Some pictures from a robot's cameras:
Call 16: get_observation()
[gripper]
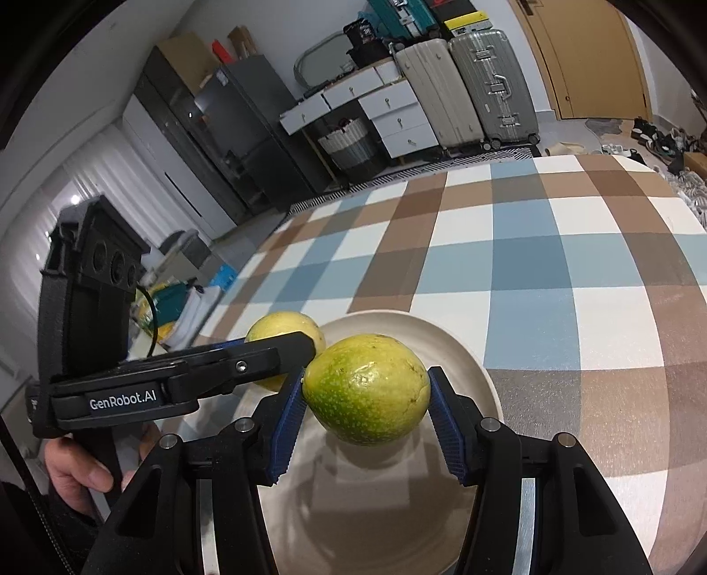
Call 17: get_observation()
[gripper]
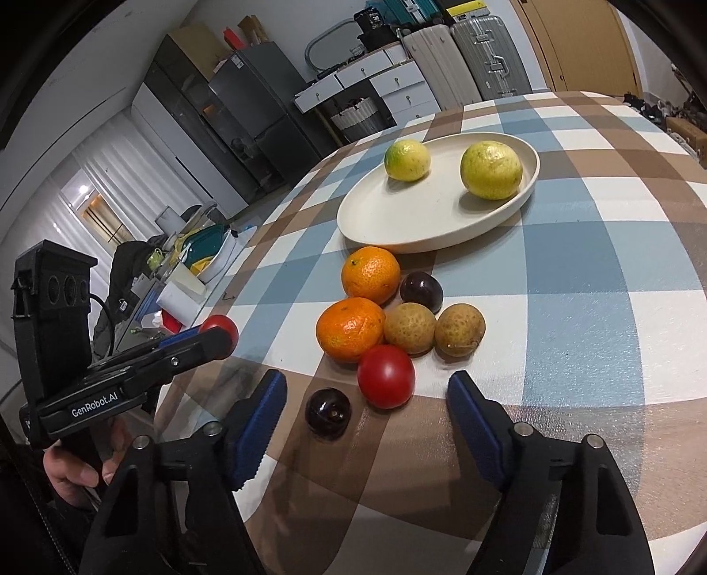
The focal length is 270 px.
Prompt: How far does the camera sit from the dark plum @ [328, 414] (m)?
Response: Roughly 0.13 meters

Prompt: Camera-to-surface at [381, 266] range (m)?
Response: Roughly 0.17 meters

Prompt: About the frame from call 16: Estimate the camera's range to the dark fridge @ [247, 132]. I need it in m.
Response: Roughly 1.68 meters

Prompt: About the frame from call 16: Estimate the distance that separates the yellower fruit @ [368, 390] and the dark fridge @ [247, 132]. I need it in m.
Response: Roughly 2.32 meters

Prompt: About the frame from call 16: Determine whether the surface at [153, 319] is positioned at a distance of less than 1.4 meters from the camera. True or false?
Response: True

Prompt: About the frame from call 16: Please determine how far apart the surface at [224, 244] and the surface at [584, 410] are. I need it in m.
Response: Roughly 3.41 meters

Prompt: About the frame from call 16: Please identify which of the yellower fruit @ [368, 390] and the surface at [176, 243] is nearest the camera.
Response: The yellower fruit @ [368, 390]

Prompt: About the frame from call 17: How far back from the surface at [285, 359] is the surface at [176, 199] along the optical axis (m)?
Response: Roughly 2.52 meters

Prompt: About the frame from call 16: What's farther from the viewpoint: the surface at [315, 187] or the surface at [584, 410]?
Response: The surface at [315, 187]

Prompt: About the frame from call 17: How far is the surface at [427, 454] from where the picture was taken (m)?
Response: Roughly 0.11 meters

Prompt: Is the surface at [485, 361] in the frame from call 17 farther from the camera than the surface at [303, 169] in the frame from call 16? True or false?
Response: False

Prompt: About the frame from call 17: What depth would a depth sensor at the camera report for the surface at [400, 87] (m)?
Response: Roughly 1.36 meters

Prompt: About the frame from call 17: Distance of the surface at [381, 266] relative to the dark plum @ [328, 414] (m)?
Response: Roughly 0.09 meters

